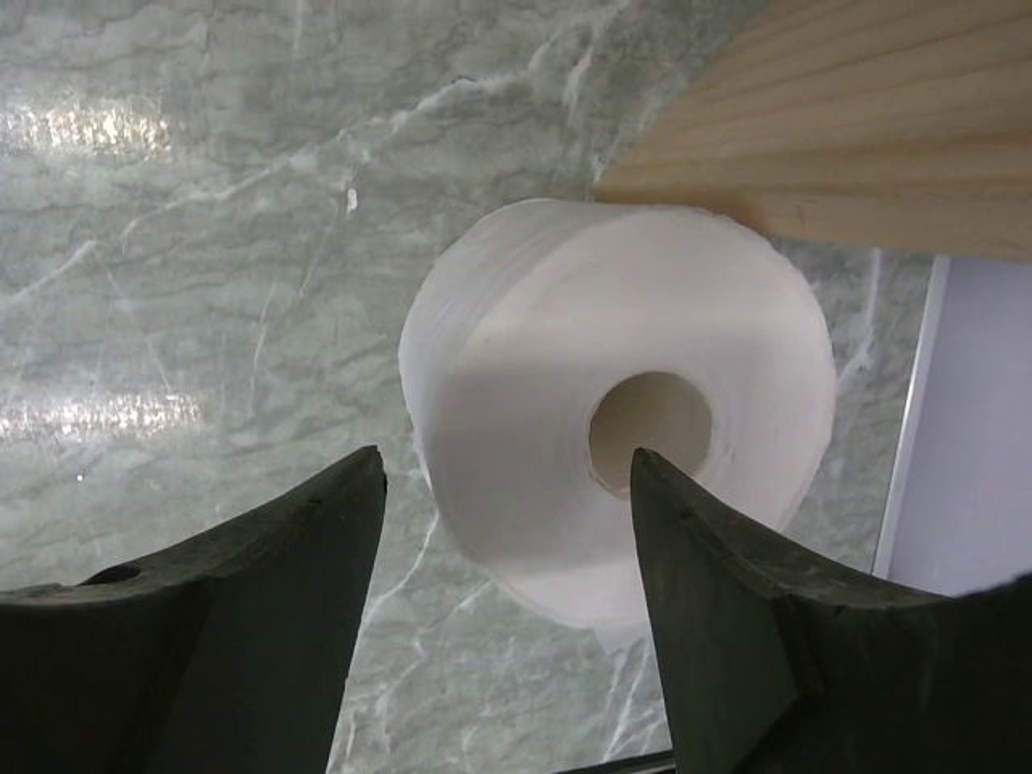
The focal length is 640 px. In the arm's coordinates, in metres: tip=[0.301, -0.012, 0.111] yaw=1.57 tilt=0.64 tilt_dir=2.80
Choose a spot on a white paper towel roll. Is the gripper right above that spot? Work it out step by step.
White paper towel roll: at (578, 334)
Going straight down, the gripper lands at: (504, 460)
Offset right in the picture ≈ 0.018 m
Offset up in the picture ≈ 0.029 m
Picture right, in the arm's axes = (cos(yaw), sin(yaw)) = (cos(1.57), sin(1.57)) = (0.001, 1.000)
Picture up, in the arm's axes = (-sin(yaw), cos(yaw)) = (-1.000, 0.001)
Move = offset right × picture right + offset up × picture up = 0.018 × (0.001, 1.000) + 0.029 × (-1.000, 0.001) = (-0.029, 0.018) m
New position = tip + move = (0.301, -0.012) + (-0.029, 0.018) = (0.272, 0.006) m
Length of the move = √((-0.029)² + 0.018²) = 0.034 m
Lined up (within 0.02 m)? 0.034 ≥ 0.02, so no
